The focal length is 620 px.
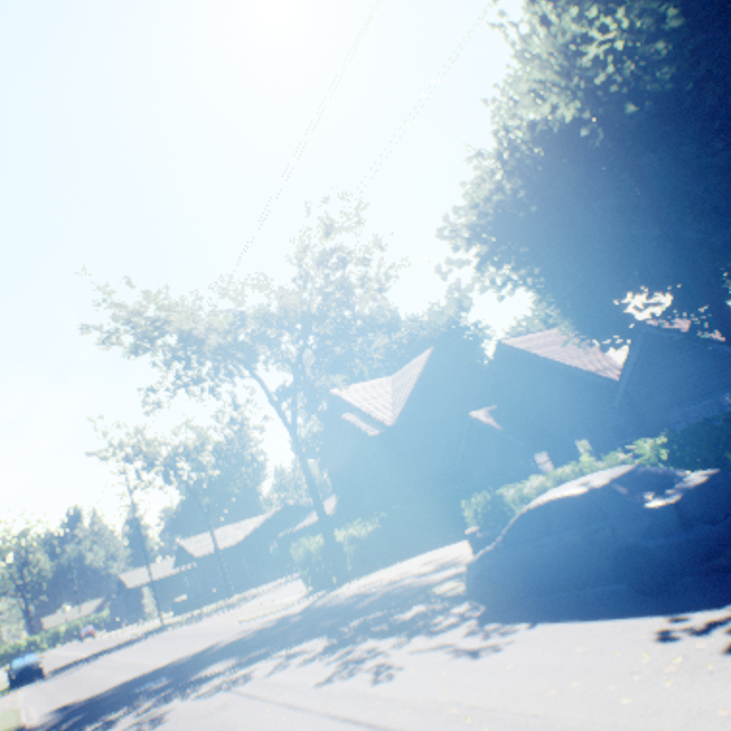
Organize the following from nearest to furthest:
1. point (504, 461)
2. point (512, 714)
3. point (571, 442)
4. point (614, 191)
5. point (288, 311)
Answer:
1. point (512, 714)
2. point (614, 191)
3. point (571, 442)
4. point (504, 461)
5. point (288, 311)

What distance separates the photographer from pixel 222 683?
1371 cm

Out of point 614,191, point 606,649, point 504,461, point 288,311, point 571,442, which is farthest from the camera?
point 288,311

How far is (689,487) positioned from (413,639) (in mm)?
5440

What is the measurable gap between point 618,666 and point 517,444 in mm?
22533

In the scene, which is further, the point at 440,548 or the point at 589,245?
the point at 440,548

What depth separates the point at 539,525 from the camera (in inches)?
421

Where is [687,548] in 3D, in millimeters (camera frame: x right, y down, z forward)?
(4169, 2384, 8857)

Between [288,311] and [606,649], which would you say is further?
[288,311]

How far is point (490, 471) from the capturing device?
107 ft

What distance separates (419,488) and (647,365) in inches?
692

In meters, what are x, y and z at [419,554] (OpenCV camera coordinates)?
(2.32, 8.80, 30.05)

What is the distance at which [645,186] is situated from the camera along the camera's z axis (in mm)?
9587

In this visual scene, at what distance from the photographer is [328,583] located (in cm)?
2933

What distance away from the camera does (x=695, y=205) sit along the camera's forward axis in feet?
37.5

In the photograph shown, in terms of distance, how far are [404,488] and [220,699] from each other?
86.0ft

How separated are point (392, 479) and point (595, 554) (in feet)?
92.9

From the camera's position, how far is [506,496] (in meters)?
18.1

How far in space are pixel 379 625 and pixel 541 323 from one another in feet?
194

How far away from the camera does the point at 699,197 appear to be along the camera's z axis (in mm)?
11469

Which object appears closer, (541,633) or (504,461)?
(541,633)

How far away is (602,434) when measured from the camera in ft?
87.9

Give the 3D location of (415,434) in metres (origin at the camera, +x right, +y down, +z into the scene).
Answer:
(2.84, 4.19, 39.15)
